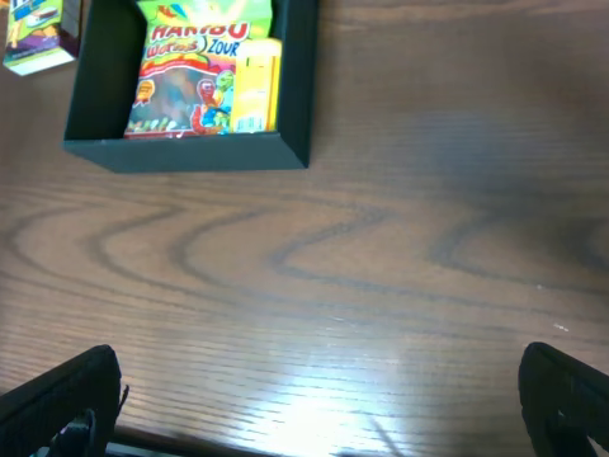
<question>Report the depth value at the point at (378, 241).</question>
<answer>It's roughly 13.4 inches from the lens.</answer>
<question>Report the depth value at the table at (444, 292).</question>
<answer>It's roughly 12.6 inches from the lens.</answer>
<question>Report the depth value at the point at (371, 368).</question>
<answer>It's roughly 12.7 inches from the lens.</answer>
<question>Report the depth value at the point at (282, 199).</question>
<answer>It's roughly 14.6 inches from the lens.</answer>
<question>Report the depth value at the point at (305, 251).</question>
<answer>It's roughly 14.0 inches from the lens.</answer>
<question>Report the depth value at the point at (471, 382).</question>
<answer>It's roughly 11.9 inches from the lens.</answer>
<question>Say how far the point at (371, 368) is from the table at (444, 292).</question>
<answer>3.3 inches or so.</answer>
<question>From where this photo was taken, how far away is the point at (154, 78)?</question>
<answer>About 16.1 inches from the camera.</answer>
